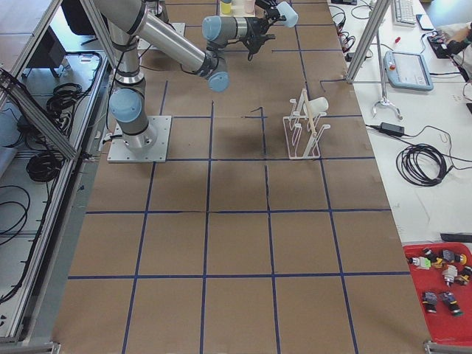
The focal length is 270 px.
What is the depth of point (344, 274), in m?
0.941
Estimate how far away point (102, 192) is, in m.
1.106
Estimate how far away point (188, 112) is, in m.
1.315
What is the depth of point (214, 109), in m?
1.321
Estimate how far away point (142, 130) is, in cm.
112.6
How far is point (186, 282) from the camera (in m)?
0.934
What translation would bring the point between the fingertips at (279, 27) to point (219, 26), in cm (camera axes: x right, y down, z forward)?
-23.3, 7.6, -15.3
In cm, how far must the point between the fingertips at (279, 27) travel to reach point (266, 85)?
33.8
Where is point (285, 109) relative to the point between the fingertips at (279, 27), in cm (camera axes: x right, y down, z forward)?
6.1, 27.5, 22.3
